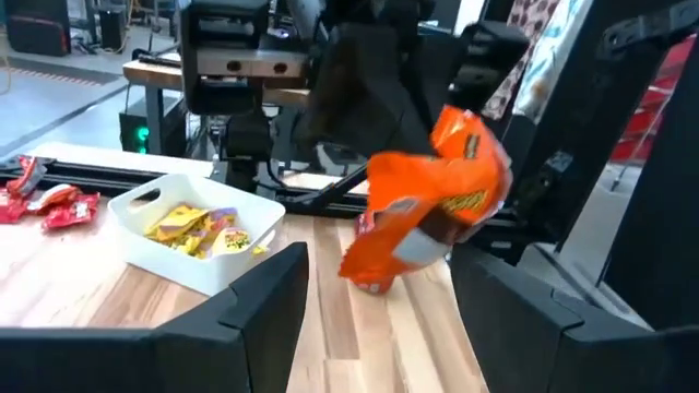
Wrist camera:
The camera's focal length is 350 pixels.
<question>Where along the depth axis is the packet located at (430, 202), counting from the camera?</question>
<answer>About 11.4 cm.</answer>
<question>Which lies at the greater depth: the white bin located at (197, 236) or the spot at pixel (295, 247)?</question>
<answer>The farther one is the white bin located at (197, 236).</answer>
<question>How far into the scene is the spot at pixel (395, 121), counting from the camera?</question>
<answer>Maybe 14.8 cm.</answer>
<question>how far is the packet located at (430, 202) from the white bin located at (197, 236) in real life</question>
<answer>Close to 45.1 cm.</answer>
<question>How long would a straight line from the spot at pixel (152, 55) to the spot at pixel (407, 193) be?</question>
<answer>roughly 190.3 cm</answer>
